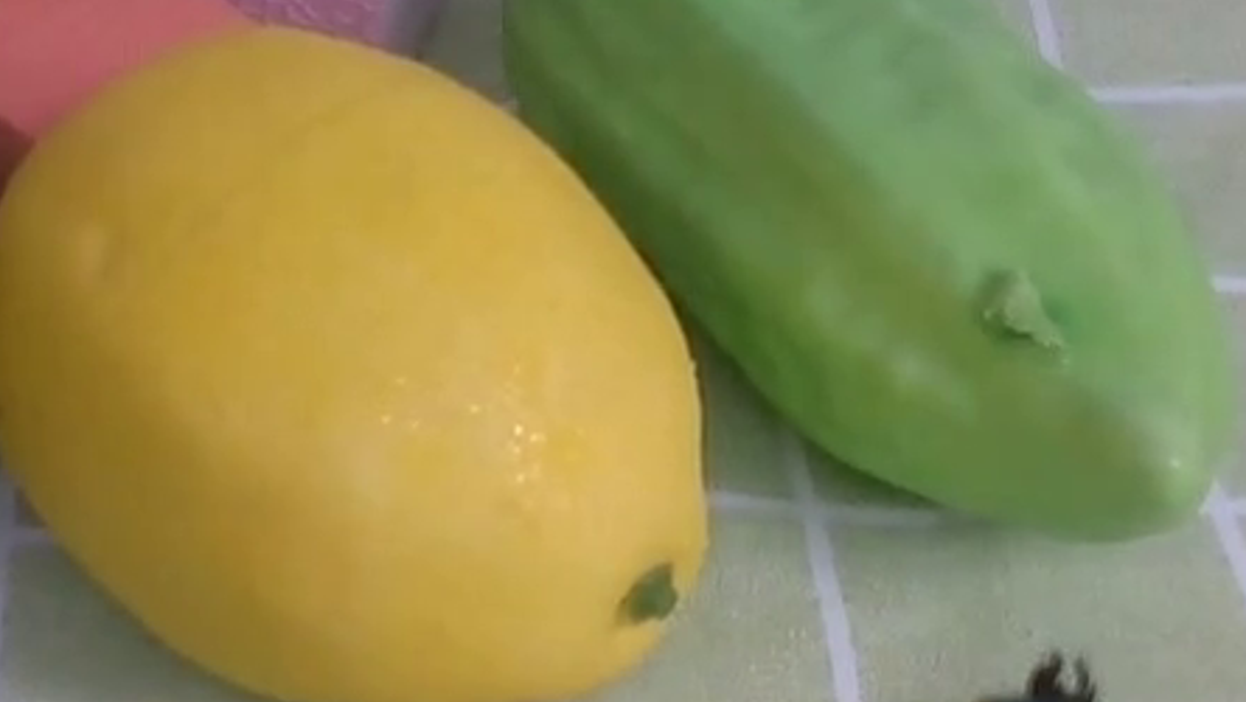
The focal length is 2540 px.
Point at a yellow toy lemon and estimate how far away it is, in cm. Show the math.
Pixel: (335, 352)
Edges: (101, 90), (583, 693)
Span in pixels = sqrt((583 - 101)^2 + (693 - 90)^2) = 772 px
Real span ≈ 8.5 cm
Depth = focal length * real span / span in pixels = 2540 * 8.5 / 772 = 28.0 cm
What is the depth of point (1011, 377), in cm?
27.8
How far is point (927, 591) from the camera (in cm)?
30.3
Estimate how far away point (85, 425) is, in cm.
26.2
